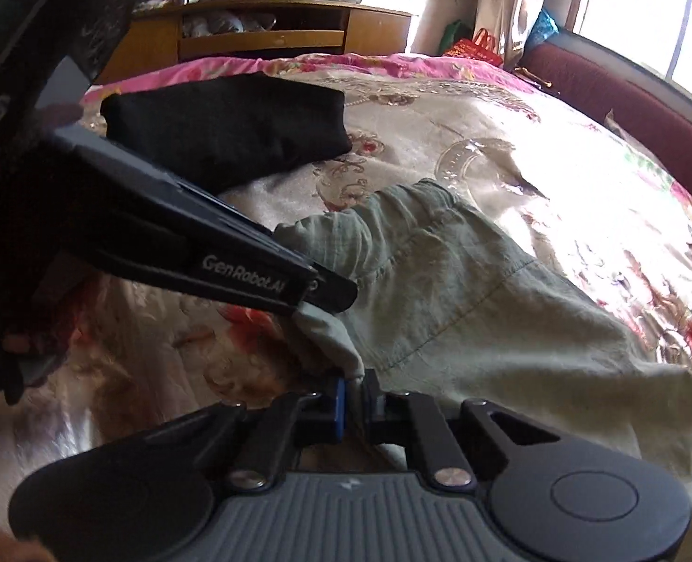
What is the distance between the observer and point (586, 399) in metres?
0.136

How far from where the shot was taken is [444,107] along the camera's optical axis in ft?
1.540

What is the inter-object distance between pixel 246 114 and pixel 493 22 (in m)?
2.273

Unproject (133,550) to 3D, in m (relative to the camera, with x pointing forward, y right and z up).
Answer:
(0.032, -0.032, -0.039)

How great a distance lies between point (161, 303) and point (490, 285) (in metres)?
0.178

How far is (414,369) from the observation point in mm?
150

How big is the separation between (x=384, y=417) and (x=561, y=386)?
10.8 cm

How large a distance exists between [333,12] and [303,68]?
0.789 meters

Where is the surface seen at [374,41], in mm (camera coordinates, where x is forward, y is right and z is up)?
(1217, 115, 1013)

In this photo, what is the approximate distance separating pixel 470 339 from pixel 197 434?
0.427 ft

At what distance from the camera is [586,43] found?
1.417 m

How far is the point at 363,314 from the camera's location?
0.161 m

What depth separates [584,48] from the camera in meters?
1.439

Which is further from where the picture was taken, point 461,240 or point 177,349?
point 461,240

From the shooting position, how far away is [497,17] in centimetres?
160.5

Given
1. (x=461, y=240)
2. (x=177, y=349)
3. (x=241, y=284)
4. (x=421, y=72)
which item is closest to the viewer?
(x=241, y=284)

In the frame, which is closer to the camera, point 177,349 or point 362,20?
point 177,349

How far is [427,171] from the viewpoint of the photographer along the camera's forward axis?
0.337 metres

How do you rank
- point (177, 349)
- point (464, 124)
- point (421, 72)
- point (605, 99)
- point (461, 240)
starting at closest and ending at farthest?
point (177, 349) → point (461, 240) → point (464, 124) → point (421, 72) → point (605, 99)

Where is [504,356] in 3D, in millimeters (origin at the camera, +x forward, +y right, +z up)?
(153, 76, -36)

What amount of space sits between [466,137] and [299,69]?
39.3 cm

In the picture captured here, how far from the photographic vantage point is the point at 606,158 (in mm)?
586

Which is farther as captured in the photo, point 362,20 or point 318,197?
point 362,20
